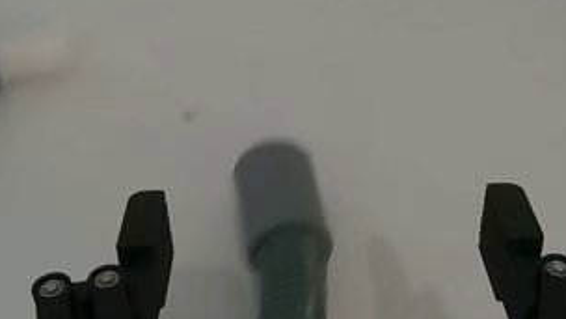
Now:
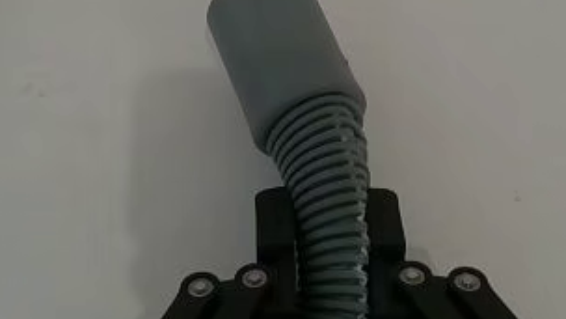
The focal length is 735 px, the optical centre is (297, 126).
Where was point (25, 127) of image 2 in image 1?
[48, 243]
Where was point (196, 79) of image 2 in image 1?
[186, 220]
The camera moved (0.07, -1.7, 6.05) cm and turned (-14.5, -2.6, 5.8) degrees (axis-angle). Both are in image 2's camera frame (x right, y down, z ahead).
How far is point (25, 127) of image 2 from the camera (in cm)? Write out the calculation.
Match in image 1: (48, 243)
Lens distortion: small
With the camera's turn undone = (48, 243) rotated by (14.5, 2.6, -5.8) degrees = (91, 78)
Parallax in x = 91 - 25 = 66 px
Pixels from centre = 91 - 297 = -206 px
Depth = (focal length * move right - pixels from centre * move ahead) / parallax = (735 * 0.07 - (-206) * 6.05) / 66 = (51.45 - (-1246.3)) / 66 = 1297.75 / 66 = 19.7 cm
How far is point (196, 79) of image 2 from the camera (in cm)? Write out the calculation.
Match in image 1: (186, 220)
Lens distortion: small
With the camera's turn undone = (186, 220) rotated by (14.5, 2.6, -5.8) degrees = (221, 42)
Parallax in y = 42 - 79 = -37 px
Pixels from centre = 42 - 126 = -84 px
Depth = (focal length * move down - pixels from centre * move ahead) / parallax = (735 * (-1.7) - (-84) * 6.05) / (-37) = (-1249.5 - (-508.2)) / (-37) = -741.3 / (-37) = 20.0 cm
